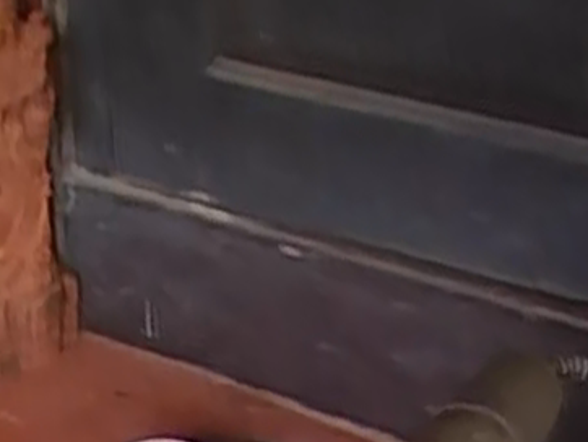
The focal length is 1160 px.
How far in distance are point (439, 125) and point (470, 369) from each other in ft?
0.663

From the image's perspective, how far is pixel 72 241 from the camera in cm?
102.7

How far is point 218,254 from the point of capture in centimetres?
96.2

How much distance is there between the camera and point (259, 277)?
37.08 inches

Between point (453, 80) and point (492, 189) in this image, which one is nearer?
point (453, 80)

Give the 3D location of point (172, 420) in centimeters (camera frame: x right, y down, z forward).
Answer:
(-10.2, 16.8, 98.2)

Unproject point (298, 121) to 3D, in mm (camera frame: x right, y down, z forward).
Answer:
(3, -72, 847)

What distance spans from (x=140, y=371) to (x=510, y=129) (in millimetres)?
426

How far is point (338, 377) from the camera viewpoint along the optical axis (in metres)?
0.925

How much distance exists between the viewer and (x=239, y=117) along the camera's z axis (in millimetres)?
875

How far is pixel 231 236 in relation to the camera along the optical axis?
0.951m

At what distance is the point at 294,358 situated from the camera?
0.938 meters

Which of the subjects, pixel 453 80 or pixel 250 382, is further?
pixel 250 382

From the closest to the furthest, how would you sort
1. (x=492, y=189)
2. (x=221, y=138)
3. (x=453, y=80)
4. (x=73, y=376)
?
(x=453, y=80) < (x=492, y=189) < (x=221, y=138) < (x=73, y=376)

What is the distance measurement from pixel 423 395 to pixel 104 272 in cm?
31.6

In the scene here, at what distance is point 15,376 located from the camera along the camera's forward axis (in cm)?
99.4

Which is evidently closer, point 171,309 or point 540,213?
point 540,213

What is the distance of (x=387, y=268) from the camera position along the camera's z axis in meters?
0.893

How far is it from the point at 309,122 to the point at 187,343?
0.254m

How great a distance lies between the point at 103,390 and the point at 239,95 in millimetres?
306

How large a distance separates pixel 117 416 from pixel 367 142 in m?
0.349

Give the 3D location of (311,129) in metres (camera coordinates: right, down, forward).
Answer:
(0.013, -0.066, 0.846)

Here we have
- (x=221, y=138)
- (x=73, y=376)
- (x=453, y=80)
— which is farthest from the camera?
(x=73, y=376)
